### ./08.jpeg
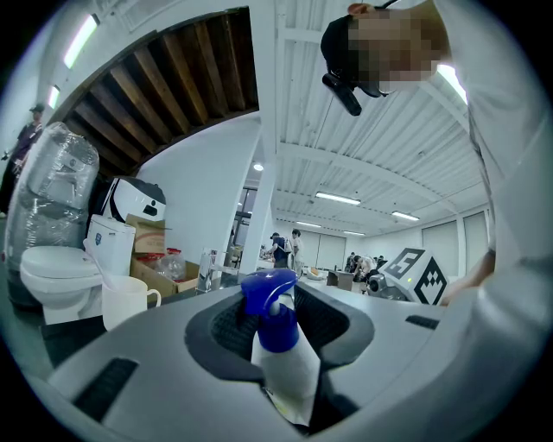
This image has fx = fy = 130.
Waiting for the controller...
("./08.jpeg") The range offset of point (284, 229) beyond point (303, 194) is 0.94 metres.
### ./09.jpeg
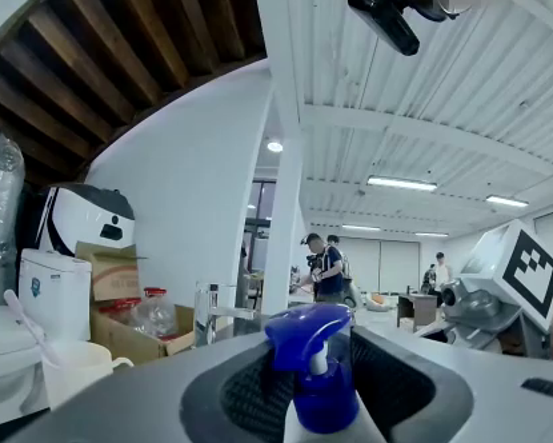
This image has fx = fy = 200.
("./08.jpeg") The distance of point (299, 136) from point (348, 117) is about 0.81 metres.
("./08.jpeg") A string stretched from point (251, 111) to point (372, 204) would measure 4.01 metres.
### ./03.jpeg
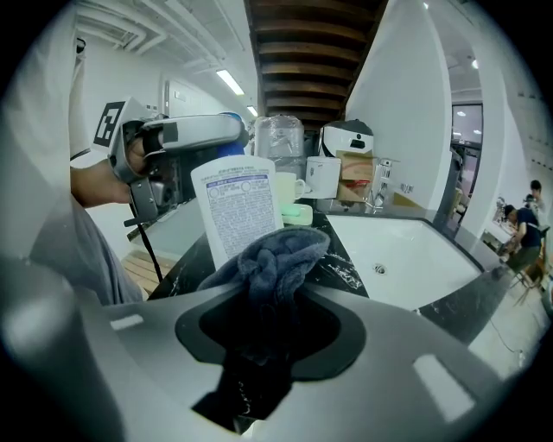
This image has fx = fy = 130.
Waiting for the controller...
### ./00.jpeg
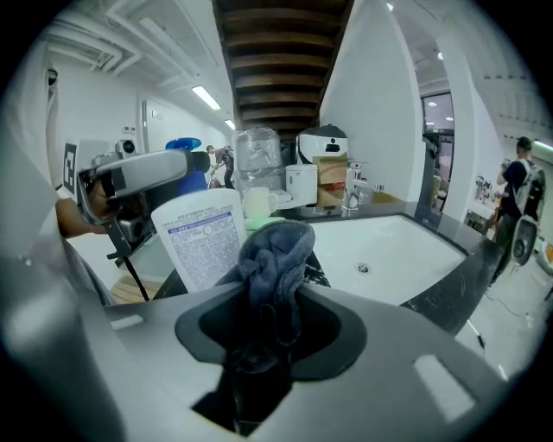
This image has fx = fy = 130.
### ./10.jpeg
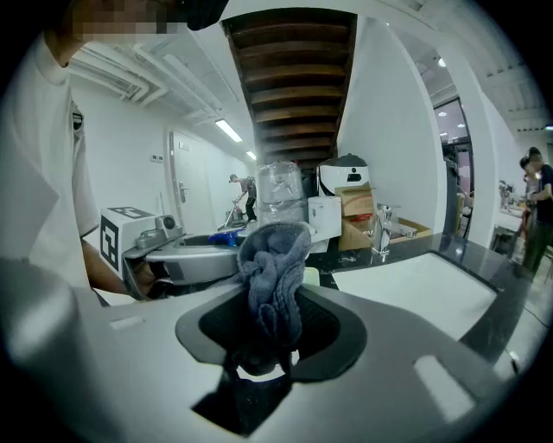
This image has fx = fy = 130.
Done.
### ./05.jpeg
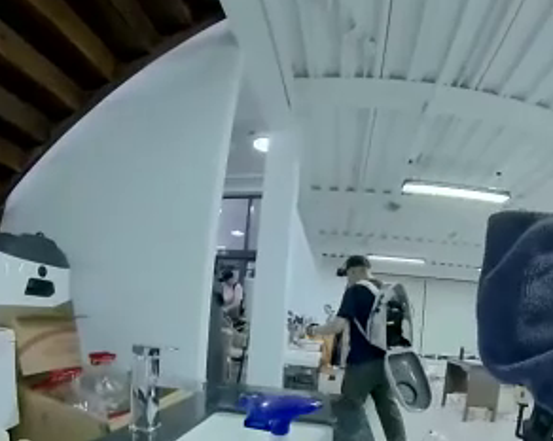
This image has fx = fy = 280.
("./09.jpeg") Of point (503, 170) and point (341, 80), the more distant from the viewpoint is point (503, 170).
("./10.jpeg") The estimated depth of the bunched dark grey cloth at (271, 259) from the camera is 0.09 metres.
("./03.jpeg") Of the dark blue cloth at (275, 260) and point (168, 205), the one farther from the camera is point (168, 205).
